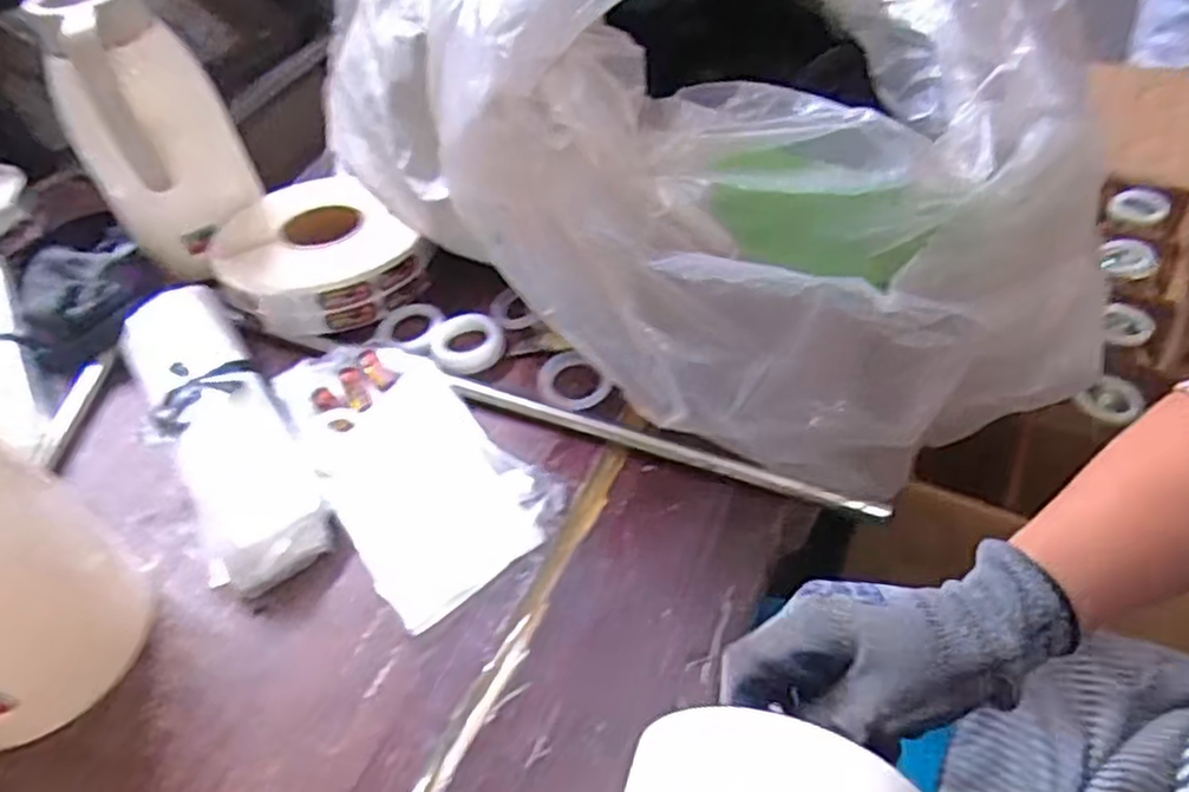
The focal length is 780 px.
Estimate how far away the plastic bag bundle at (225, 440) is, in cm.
61.3
